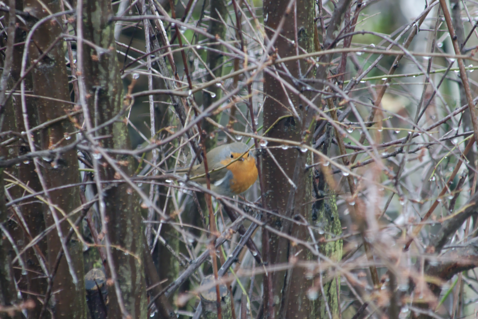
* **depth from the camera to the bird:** 77 cm
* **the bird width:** 7 cm
